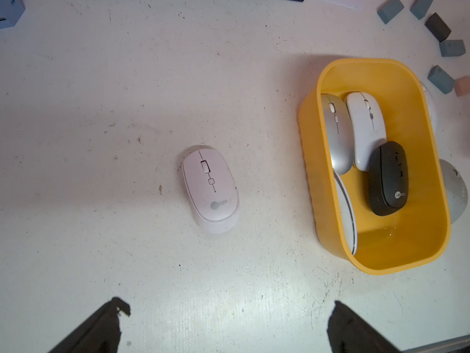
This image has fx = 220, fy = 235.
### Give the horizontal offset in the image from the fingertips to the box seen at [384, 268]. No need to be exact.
19 cm to the right

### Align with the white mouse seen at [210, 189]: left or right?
left

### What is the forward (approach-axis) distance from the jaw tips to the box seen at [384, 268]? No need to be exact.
13 cm

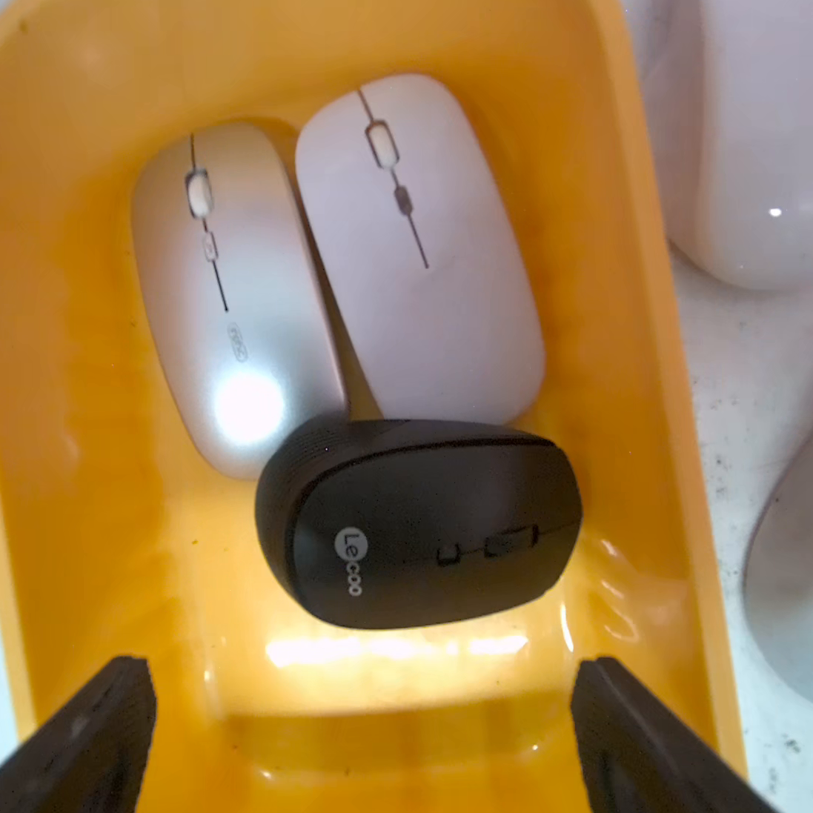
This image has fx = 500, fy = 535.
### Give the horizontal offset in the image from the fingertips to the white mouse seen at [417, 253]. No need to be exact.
1 cm to the right

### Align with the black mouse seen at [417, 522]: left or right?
right

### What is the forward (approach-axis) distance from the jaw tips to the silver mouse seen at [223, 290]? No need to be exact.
9 cm

